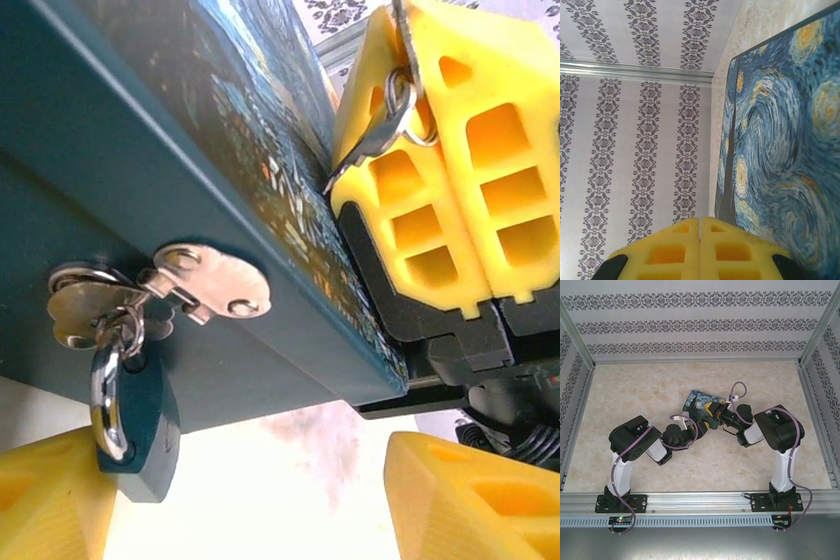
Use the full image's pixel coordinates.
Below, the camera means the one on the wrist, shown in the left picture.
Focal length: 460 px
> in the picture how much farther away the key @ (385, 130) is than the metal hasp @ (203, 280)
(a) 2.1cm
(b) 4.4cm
(a) 2.1cm
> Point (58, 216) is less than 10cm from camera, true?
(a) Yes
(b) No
(a) Yes
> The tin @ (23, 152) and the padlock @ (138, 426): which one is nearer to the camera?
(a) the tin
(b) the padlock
(a) the tin
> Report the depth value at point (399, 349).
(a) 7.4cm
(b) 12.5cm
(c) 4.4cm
(b) 12.5cm
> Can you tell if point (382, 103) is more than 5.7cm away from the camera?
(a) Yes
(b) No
(a) Yes
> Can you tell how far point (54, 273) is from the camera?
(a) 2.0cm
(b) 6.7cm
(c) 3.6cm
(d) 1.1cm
(b) 6.7cm
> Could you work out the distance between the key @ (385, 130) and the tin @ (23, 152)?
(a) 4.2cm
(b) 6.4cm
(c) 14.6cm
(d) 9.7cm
(b) 6.4cm
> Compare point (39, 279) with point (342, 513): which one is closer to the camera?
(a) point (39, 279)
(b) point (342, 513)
(a) point (39, 279)
